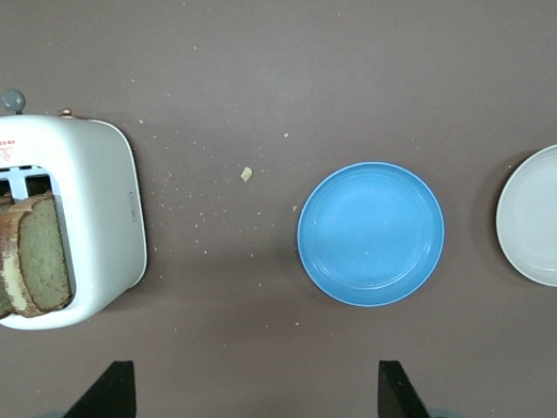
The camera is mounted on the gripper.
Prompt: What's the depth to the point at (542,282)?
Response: I'd estimate 55.8 cm.

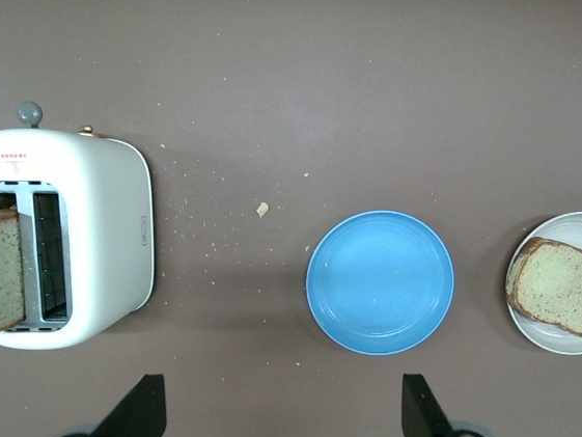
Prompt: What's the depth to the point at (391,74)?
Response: I'd estimate 52.9 cm.

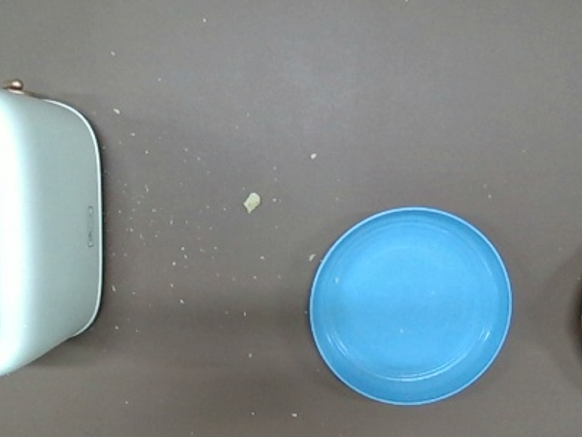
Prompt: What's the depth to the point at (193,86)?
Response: I'd estimate 55.8 cm.

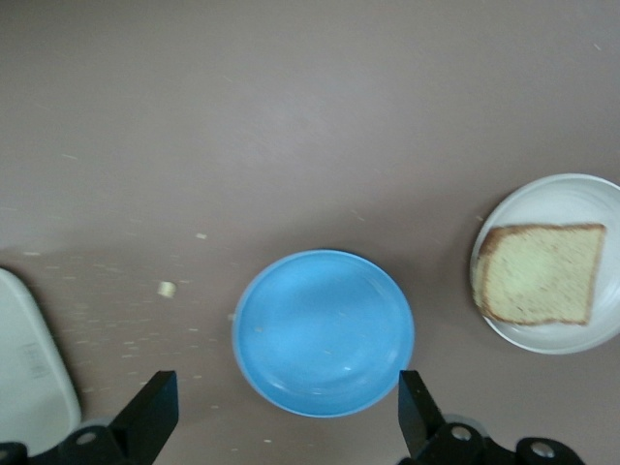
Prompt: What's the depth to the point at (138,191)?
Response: I'd estimate 41.2 cm.

